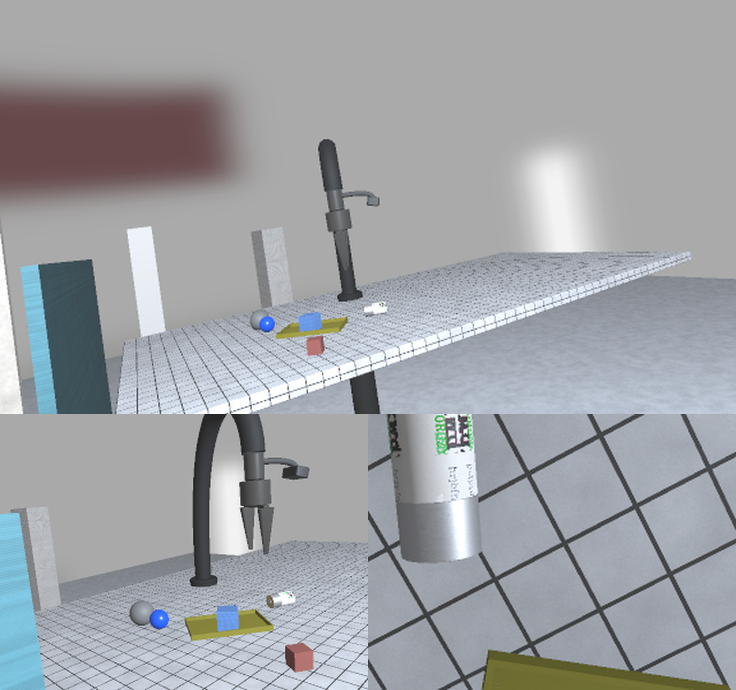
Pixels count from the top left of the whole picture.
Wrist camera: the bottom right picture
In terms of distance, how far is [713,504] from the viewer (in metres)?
0.313

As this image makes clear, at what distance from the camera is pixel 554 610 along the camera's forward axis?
0.317 m

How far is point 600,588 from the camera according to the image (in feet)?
1.039

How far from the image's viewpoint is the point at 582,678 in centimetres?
31.3

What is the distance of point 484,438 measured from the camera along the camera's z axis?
297 mm

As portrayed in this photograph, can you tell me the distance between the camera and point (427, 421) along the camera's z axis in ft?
0.858
